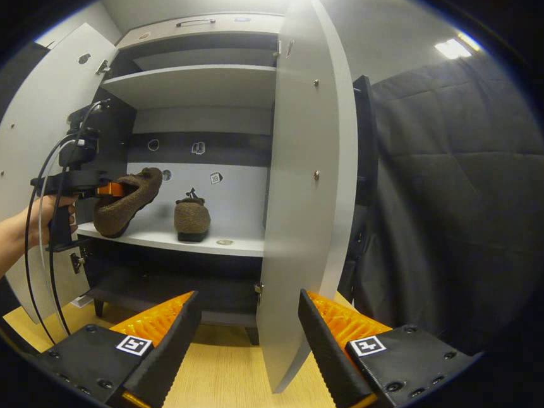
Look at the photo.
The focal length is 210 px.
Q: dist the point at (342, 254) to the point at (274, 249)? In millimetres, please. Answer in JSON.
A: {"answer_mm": 178}
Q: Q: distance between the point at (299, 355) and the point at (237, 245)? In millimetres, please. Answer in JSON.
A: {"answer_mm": 301}
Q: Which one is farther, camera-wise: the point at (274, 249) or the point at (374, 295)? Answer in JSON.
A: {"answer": "point at (374, 295)"}
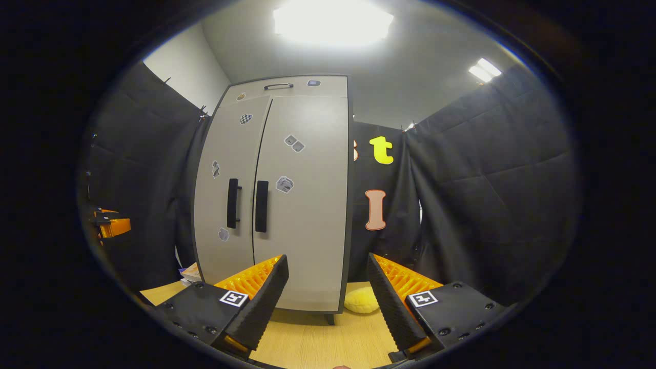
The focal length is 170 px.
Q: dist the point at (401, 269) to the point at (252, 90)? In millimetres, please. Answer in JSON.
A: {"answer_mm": 753}
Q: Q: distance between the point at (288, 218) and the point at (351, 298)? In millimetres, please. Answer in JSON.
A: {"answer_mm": 498}
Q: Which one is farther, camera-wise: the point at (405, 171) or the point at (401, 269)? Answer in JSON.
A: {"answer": "point at (405, 171)"}
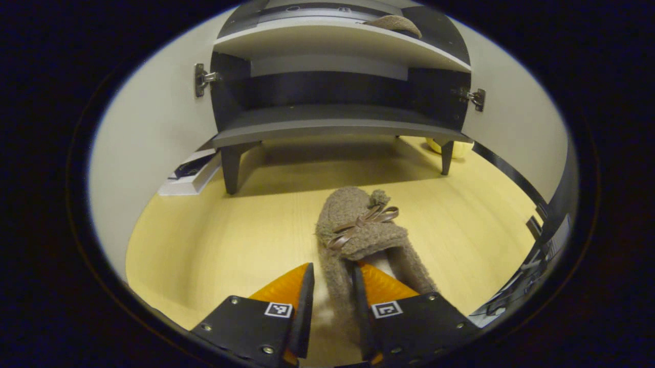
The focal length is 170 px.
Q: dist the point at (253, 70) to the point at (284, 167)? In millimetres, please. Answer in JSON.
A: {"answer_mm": 330}
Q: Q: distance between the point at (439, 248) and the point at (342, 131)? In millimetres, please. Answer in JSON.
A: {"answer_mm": 242}
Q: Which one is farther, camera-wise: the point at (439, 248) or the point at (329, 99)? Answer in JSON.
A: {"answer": "point at (329, 99)"}
